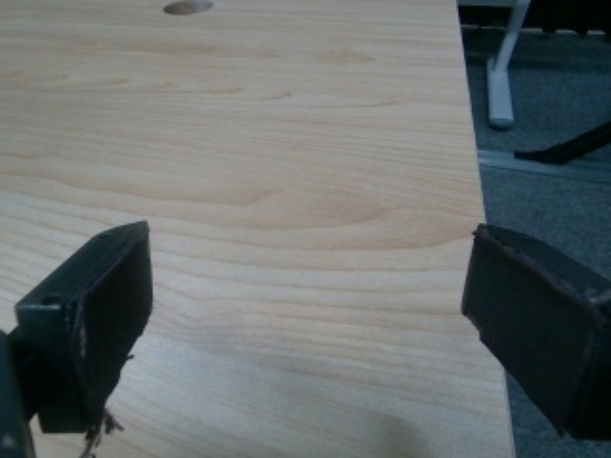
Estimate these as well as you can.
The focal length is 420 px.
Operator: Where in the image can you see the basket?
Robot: basket not visible
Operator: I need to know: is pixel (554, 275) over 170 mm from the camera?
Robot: nope
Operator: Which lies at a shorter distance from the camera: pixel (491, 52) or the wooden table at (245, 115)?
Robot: the wooden table at (245, 115)
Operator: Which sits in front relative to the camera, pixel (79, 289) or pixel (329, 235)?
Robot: pixel (79, 289)
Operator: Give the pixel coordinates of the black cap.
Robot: can't see any black cap
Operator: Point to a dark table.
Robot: not in view
